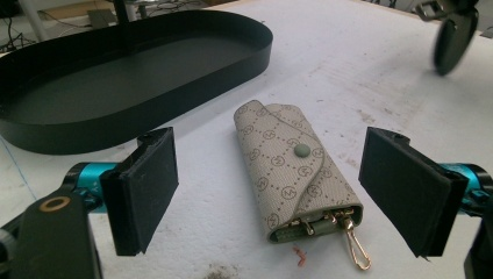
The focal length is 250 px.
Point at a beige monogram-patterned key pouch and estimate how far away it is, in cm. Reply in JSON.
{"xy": [307, 199], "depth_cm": 14.1}
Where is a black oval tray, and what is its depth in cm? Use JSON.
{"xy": [97, 84], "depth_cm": 25.5}
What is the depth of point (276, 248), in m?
0.15
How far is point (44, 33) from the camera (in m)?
1.46
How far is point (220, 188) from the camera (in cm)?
17.4
